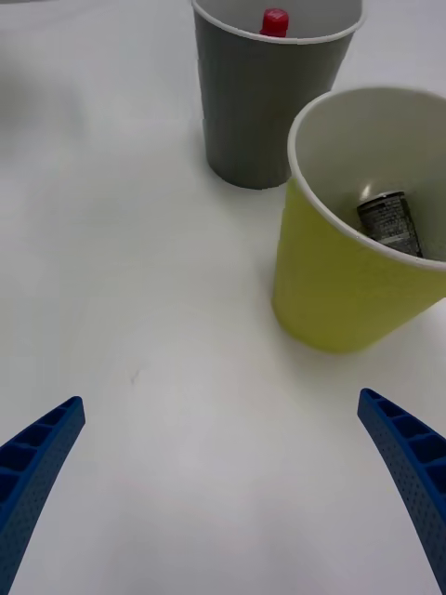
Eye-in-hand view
In this image, which is closer: point (54, 568) or point (255, 126)? Answer in a sentence.
Answer: The closer one is point (54, 568).
In this image, which is closer: point (83, 165) or point (400, 339)? Answer in a sentence.
Answer: The closer one is point (400, 339).
In this image, which is closer: point (75, 103) or point (393, 337)? Answer in a sentence.
Answer: The closer one is point (393, 337).
depth of point (275, 364)
Tell me briefly.
Answer: Roughly 43.6 cm.
